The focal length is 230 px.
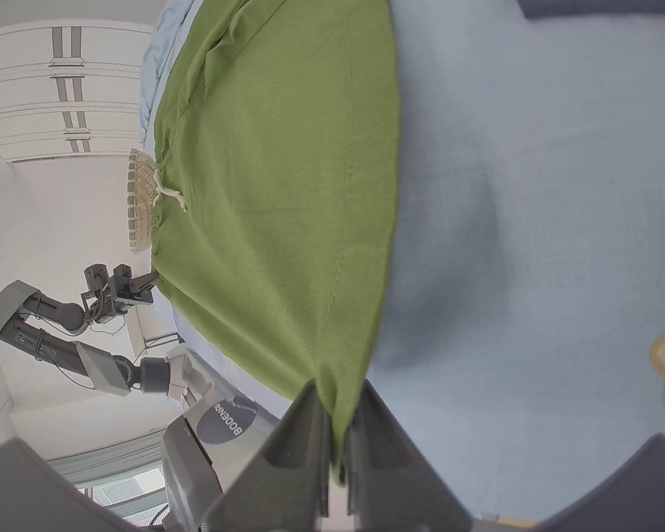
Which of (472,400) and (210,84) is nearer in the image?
(472,400)

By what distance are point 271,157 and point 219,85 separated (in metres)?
0.144

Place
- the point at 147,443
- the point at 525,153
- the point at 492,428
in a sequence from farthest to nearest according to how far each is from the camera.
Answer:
1. the point at 147,443
2. the point at 492,428
3. the point at 525,153

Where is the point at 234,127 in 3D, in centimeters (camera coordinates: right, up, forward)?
(-8.0, 11.4, 16.4)

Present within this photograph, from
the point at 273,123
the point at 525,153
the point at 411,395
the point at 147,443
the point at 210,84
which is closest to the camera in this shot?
the point at 525,153

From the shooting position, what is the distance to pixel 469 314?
77 millimetres

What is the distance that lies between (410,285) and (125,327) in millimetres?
3682

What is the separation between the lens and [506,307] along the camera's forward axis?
67mm

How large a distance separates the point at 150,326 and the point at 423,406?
12.442ft

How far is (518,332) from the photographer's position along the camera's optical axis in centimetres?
6.5

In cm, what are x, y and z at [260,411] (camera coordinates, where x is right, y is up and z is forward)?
(-8.1, -16.5, 23.2)

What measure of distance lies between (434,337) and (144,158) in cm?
65.6

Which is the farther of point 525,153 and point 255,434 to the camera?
point 255,434

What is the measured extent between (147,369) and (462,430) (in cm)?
55.9

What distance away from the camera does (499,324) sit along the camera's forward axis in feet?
0.227

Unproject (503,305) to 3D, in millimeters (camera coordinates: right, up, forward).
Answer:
(58, -14, 67)

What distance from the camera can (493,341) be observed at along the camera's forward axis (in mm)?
71

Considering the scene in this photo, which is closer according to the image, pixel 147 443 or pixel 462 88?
pixel 462 88

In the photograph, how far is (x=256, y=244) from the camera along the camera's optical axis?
0.482 feet

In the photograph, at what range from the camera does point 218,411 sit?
0.788ft

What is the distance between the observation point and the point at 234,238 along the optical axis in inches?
6.83

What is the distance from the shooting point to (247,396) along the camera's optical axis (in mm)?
263

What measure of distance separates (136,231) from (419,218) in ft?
1.972
